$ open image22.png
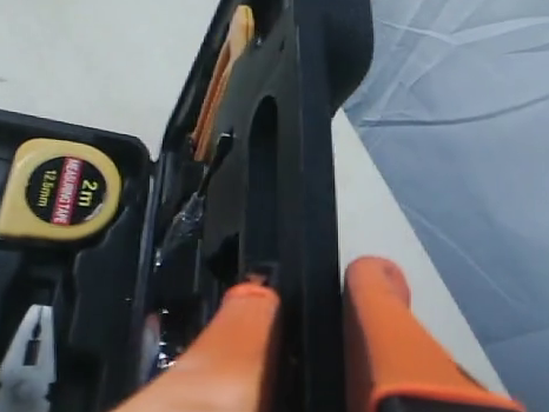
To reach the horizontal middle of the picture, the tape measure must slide right.
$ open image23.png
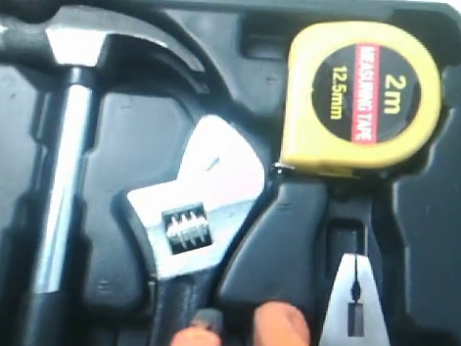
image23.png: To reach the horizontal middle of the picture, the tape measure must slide left.
